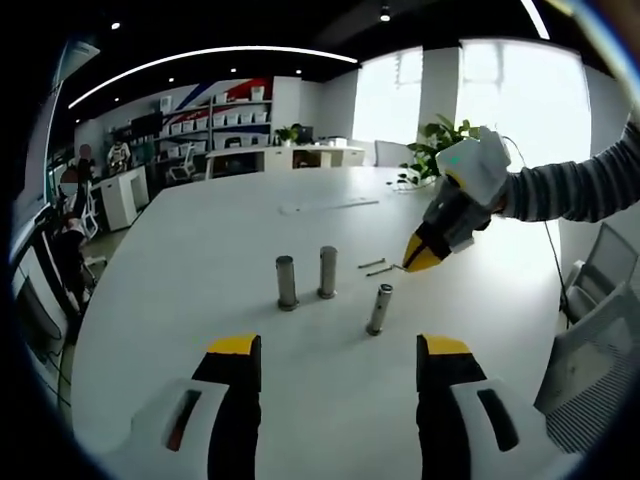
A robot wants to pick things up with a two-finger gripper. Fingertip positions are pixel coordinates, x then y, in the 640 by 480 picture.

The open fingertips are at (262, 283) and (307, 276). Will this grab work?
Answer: Yes

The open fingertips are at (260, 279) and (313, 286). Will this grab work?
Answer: Yes

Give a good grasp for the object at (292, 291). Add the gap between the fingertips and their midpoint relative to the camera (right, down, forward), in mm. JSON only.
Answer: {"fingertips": [[271, 294], [299, 272]], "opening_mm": 50, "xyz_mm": [-54, 43, 229]}

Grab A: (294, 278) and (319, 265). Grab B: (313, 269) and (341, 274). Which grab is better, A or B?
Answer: B

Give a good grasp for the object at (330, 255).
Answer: [[310, 271], [344, 273]]

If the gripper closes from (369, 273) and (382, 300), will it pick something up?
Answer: No

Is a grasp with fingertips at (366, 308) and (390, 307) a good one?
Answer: Yes

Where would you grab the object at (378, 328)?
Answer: [[351, 310], [405, 309]]

